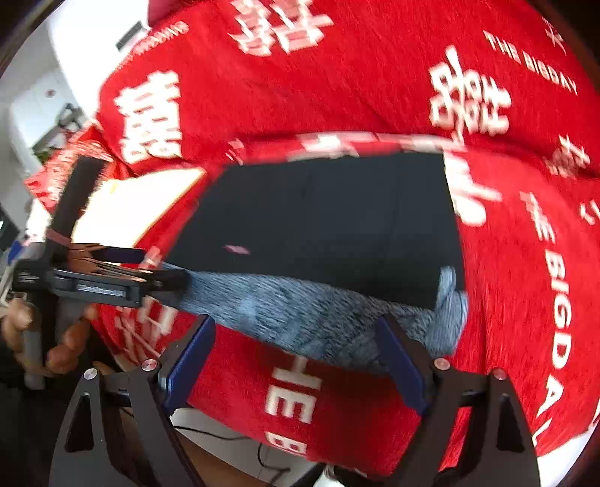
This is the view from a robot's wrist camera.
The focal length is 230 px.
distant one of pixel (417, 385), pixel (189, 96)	pixel (189, 96)
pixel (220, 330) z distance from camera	22.0 cm
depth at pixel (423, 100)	32.1 cm
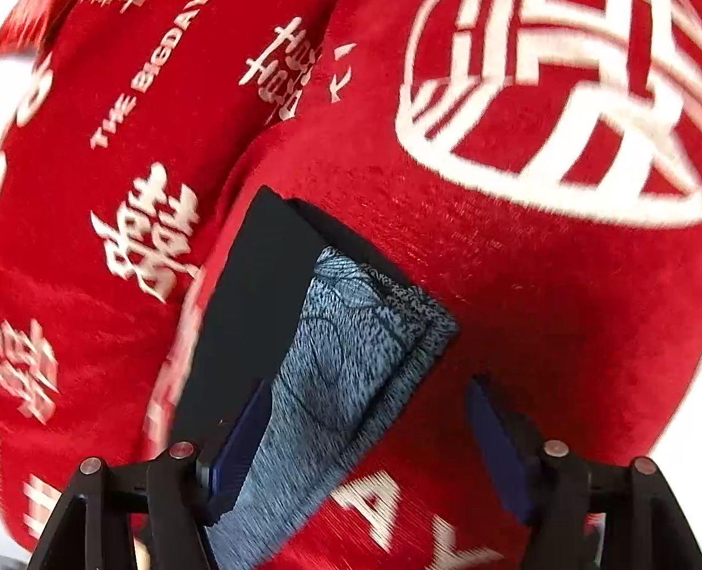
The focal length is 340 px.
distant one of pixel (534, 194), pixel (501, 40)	pixel (501, 40)
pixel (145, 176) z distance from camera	42.2 cm
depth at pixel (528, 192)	12.1 cm
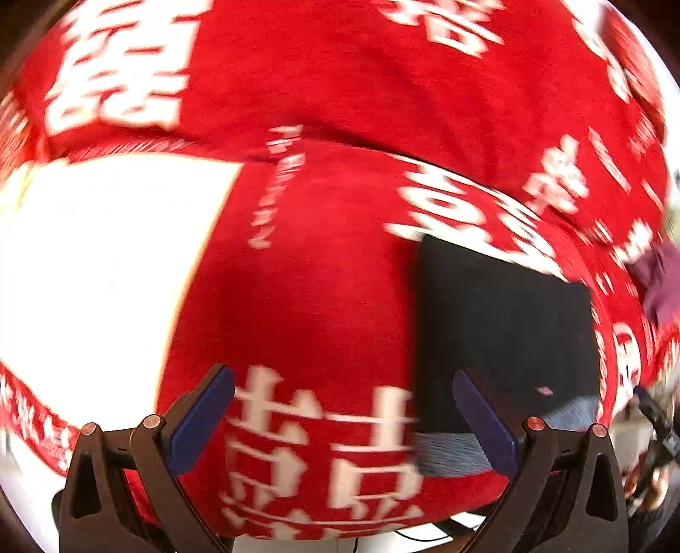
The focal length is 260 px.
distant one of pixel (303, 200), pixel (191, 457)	pixel (303, 200)
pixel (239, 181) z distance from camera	32.0 cm
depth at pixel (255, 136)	34.7 cm
